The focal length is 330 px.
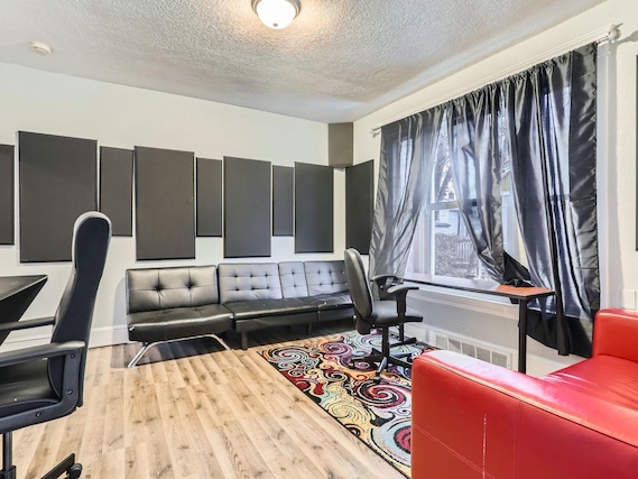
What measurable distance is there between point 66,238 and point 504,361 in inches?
161

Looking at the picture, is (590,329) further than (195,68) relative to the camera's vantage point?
No

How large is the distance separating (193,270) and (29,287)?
158 centimetres

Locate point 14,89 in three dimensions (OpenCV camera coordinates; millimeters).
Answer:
(-2772, -1366, 3041)

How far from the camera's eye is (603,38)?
211 centimetres

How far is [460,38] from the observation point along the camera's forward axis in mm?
2592

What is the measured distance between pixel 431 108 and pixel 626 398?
2773 mm

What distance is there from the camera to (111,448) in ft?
5.82

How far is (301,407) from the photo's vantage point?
2.19 meters

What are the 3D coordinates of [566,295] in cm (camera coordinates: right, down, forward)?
(170, 39, 229)

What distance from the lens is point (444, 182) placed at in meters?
3.31

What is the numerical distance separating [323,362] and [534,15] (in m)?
3.08

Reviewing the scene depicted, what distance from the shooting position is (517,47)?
2.69 metres

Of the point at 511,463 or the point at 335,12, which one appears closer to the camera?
the point at 511,463

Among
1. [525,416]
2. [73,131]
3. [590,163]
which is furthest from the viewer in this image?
[73,131]

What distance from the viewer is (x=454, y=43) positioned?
8.71 feet

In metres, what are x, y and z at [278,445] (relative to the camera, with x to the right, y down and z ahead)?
(-0.22, 1.11, 1.80)

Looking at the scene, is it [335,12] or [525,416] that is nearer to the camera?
[525,416]

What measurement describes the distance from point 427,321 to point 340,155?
2.45 m

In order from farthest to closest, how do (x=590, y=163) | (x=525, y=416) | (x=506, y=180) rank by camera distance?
1. (x=506, y=180)
2. (x=590, y=163)
3. (x=525, y=416)

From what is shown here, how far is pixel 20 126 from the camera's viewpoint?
3072 mm

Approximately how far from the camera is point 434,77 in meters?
3.28

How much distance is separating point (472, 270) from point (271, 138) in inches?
111
